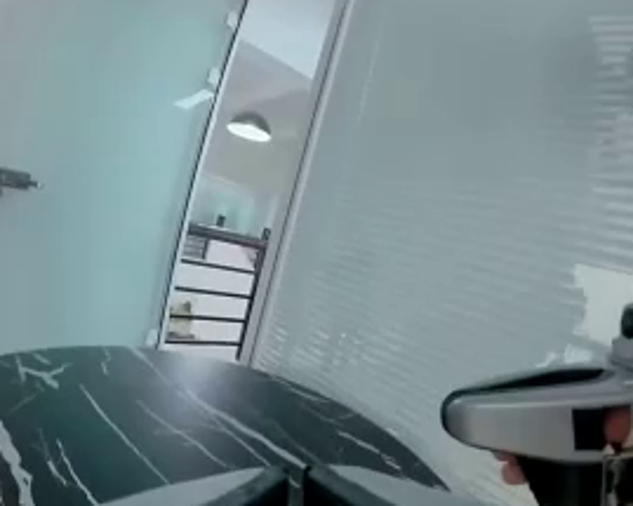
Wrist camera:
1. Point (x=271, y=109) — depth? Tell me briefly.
258 cm, roughly.
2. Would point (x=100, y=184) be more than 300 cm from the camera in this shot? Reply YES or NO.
NO
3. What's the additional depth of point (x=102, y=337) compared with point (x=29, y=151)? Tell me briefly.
Just about 32 cm.
